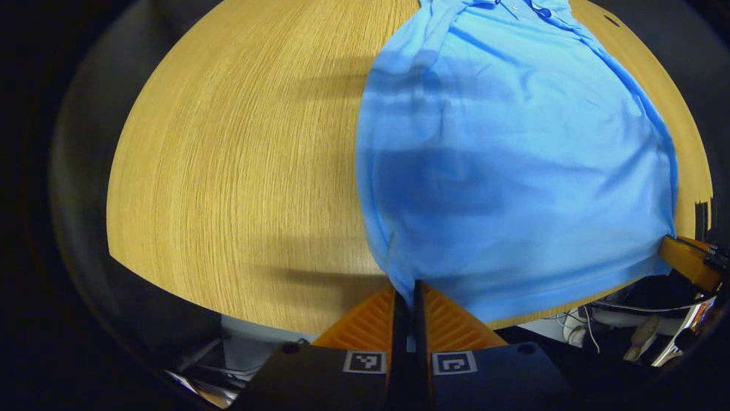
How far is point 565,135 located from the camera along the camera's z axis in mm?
138

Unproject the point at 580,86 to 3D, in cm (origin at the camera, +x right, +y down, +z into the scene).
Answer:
(21.6, -13.7, 13.7)

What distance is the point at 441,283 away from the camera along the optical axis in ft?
0.473

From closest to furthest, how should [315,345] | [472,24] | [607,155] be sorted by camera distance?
1. [315,345]
2. [607,155]
3. [472,24]

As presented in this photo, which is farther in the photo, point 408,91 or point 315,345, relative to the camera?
point 408,91

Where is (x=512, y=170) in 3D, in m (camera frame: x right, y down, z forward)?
(0.104, -0.027, 0.143)

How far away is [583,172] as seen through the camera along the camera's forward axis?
0.132 meters

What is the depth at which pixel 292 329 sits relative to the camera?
0.159 meters

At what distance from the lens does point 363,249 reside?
0.516ft

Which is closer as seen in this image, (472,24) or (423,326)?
(423,326)

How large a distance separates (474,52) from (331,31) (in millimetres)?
149

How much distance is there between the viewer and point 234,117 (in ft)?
0.603

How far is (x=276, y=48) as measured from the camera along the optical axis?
0.192m

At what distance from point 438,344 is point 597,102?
283mm

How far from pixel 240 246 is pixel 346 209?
0.094 m

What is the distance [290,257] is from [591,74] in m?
0.377

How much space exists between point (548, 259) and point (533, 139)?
4.18 inches

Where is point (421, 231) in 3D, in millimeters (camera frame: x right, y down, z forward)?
(35, 20, 148)

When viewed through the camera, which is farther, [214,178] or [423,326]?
[214,178]

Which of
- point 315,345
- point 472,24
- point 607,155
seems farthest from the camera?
point 472,24

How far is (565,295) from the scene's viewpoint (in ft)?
0.415

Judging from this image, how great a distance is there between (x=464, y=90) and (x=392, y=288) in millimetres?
174

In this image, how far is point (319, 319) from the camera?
0.157 metres
